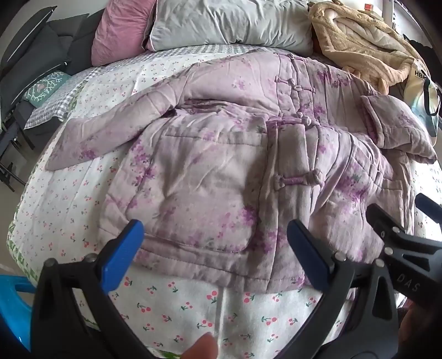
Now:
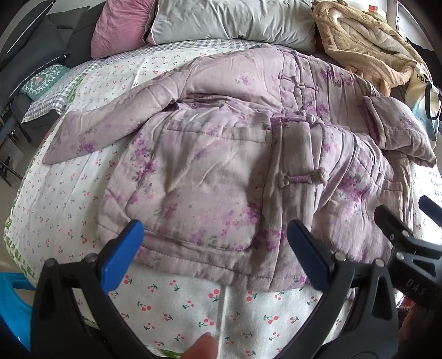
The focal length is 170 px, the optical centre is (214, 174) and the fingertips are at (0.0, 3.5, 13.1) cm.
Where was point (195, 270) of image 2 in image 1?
[193, 272]
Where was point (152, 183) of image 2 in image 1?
[151, 188]
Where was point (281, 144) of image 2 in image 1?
[277, 147]
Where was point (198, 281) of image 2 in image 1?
[196, 283]
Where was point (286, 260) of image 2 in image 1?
[283, 261]
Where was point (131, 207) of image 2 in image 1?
[131, 211]
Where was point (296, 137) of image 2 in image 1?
[291, 139]
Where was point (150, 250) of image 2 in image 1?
[149, 252]
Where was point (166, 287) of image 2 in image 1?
[165, 289]
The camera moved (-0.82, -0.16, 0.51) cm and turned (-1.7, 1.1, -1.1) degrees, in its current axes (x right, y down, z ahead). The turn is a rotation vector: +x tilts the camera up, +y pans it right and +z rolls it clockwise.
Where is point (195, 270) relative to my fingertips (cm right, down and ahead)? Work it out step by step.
Same point in image 1: (193, 272)
Lens distortion: too large to triangulate
Depth ~ 17.1 cm
Right of the camera ~ -2.2 cm
Down from the camera ~ 11.0 cm
From the fingertips = (right, down, depth) - fingertips = (-2.2, 11.0, 17.1) - (0.0, 3.5, 13.1) = (-2.2, 7.5, 4.0) cm
Between the fingers? no
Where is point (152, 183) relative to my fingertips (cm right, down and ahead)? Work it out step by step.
Same point in image 1: (151, 188)
Lens distortion: small
With the camera's turn undone = (151, 188) rotated by (1.7, -1.1, 1.1) degrees = (147, 182)
Disparity in x = 147 - 152 = -5 px, too small to triangulate
Depth ~ 21.6 cm
Right of the camera ~ -8.3 cm
Down from the camera ~ 1.2 cm
From the fingertips = (right, down, depth) - fingertips = (-8.3, 1.2, 21.6) - (0.0, 3.5, 13.1) = (-8.3, -2.3, 8.5) cm
Between the fingers? no
